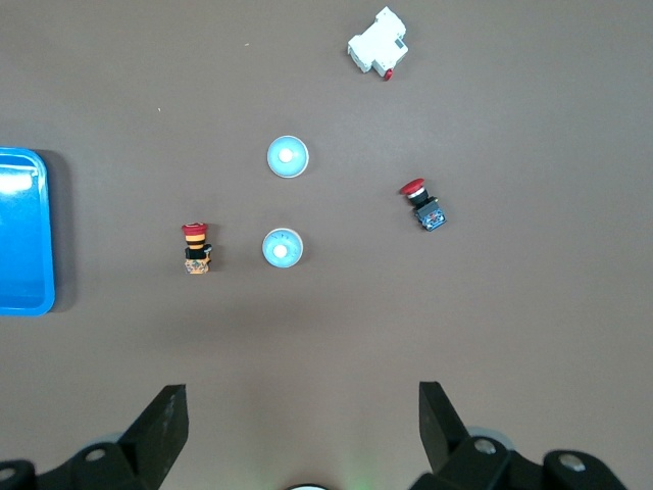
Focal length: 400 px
what is distance of the point at (370, 167) to the camera
Measure in m. 0.62
i need the depth for the point at (198, 346)
Measure in m. 0.67
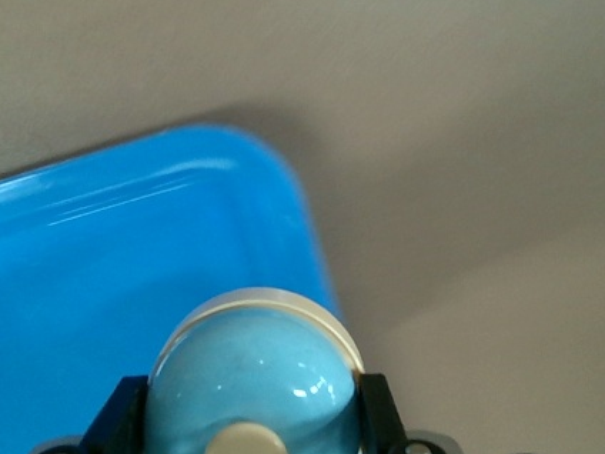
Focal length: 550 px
what is distance of the point at (560, 253) to the camera
Measure in m. 0.25
i need the depth for the point at (87, 276)
Measure in m. 0.24
